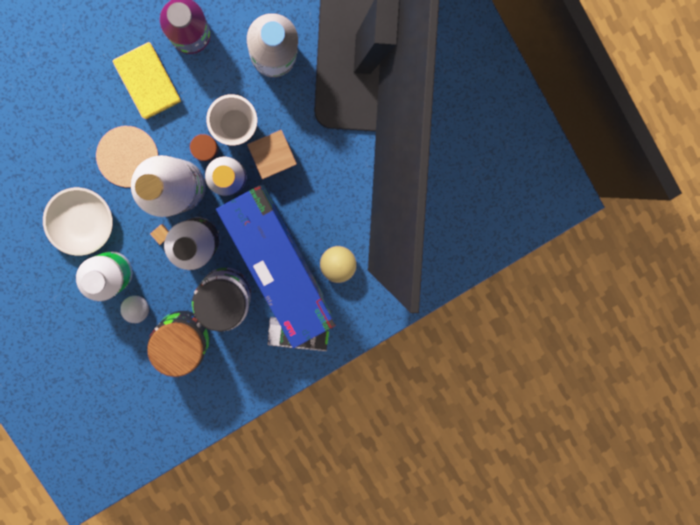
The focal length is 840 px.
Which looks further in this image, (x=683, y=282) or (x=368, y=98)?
(x=683, y=282)

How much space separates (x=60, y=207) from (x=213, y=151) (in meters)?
0.238

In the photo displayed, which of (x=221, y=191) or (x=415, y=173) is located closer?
(x=415, y=173)

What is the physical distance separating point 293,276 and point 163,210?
19.0 cm

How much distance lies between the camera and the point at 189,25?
110.6cm

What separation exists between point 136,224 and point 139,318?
0.139 metres

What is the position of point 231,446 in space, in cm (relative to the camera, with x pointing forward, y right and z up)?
(196.7, -27.6, -42.9)

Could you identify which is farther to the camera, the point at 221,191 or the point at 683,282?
the point at 683,282

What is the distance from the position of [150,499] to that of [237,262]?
0.941 m

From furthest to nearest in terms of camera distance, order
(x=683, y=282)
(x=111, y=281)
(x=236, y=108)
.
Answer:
(x=683, y=282), (x=236, y=108), (x=111, y=281)

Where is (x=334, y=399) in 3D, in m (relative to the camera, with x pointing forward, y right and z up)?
(1.977, -0.036, -0.321)

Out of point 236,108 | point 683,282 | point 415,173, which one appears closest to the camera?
point 415,173

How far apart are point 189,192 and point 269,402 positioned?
387 mm

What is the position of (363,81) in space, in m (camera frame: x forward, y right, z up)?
(1.239, 0.020, 0.265)

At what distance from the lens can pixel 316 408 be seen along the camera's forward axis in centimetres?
197.5

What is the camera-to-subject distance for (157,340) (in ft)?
3.772

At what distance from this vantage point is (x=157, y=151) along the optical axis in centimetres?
122.9

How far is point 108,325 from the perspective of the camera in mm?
1250

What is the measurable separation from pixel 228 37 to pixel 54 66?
25.2 centimetres

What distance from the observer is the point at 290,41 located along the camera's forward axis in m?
1.102

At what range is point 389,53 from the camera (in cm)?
103.7

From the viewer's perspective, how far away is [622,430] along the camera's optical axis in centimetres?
204.5

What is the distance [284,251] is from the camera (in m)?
0.983
